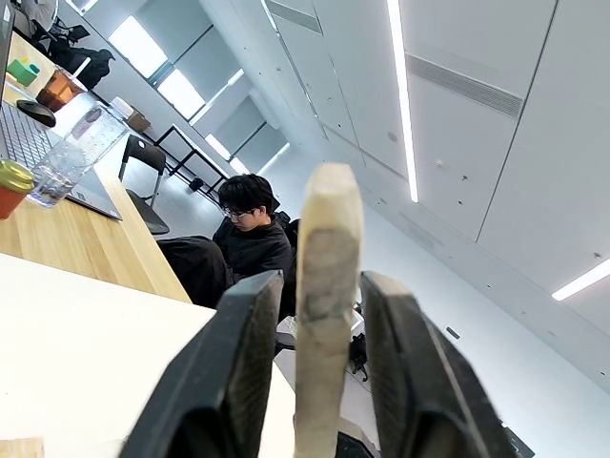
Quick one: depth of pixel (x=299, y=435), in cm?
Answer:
Its depth is about 9.4 cm.
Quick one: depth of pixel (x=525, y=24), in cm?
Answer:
Its depth is about 147.8 cm.
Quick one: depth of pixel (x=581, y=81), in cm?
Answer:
Its depth is about 146.1 cm.
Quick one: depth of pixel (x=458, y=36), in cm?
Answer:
Its depth is about 179.1 cm.
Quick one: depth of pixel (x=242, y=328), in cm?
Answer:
Its depth is about 7.2 cm.
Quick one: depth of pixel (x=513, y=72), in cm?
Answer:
Its depth is about 170.0 cm.
